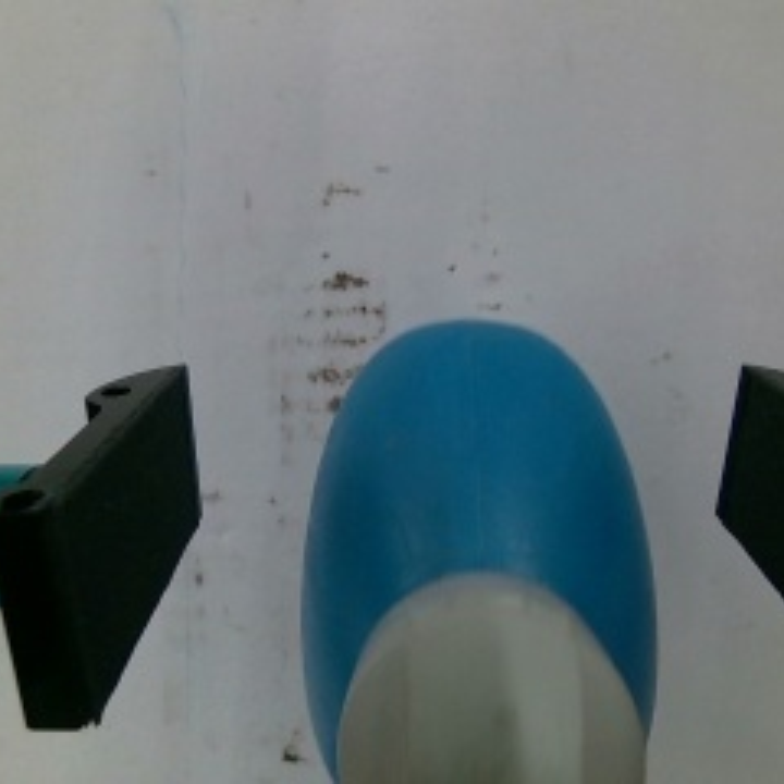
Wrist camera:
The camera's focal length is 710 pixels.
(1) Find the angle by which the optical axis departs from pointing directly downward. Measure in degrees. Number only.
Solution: 4
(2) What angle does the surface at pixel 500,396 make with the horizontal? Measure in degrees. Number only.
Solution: 39
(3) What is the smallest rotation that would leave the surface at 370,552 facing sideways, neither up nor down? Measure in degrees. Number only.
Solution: 48
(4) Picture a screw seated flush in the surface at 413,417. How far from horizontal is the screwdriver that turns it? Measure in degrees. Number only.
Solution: 51
